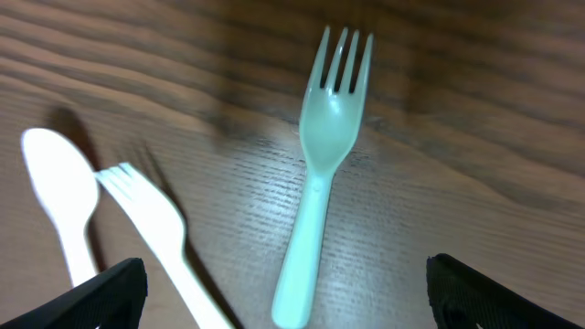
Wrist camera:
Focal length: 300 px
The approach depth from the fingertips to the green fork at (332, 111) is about 2.1 inches.
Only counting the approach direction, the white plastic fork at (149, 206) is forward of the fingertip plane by 2.4 inches.
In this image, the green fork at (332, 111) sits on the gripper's right.
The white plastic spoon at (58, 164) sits 5.6 inches from the gripper's fingertips.
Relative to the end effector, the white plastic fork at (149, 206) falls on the left.
